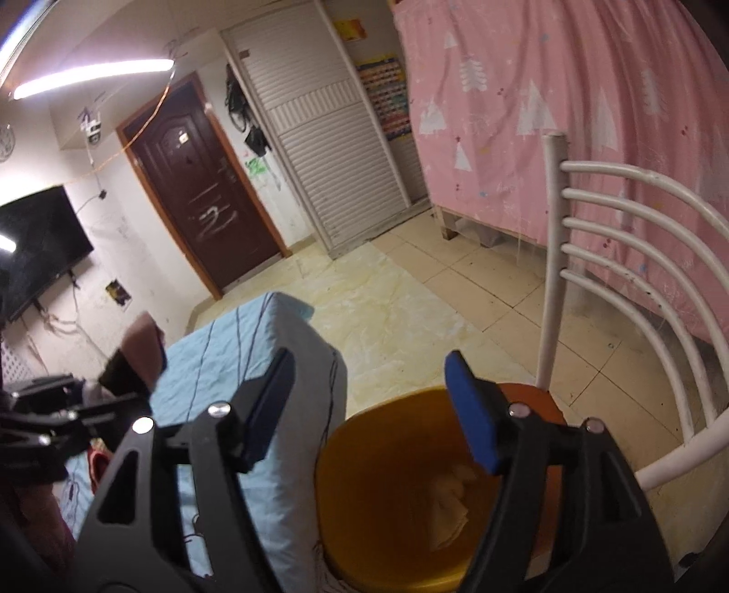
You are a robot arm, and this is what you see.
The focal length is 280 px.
distance from camera to the point at <394, 230>? Give it in meters. No need to be exact. -> 2.2
distance from camera to the point at <248, 258>? Give it in meters. No need to be exact. -> 2.5
distance from camera to the point at <299, 263>? Give it in meters. No need to be exact. -> 2.4
distance from camera to the point at <452, 408>? Give it in meters. No need to be exact. -> 0.3
distance from camera to the point at <491, 271>? Give it in meters. No need to be exact. -> 1.4
distance from camera to the point at <529, 302>? Give it in meters. No need to be exact. -> 1.1
camera to the point at <274, 279> distance pls
Give it in meters. No need to be exact. -> 2.3
